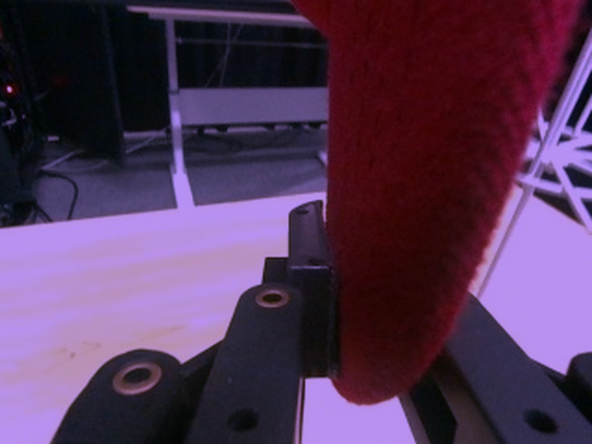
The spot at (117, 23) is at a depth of 165.6 cm.
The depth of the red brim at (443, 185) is 5.3 cm.
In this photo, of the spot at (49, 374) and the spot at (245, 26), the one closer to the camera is the spot at (49, 374).
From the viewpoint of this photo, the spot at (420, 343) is 6.6 cm away.
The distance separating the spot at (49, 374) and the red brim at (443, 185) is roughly 34.9 cm.
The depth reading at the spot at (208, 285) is 40.1 cm.
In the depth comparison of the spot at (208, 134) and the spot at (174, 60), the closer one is the spot at (174, 60).
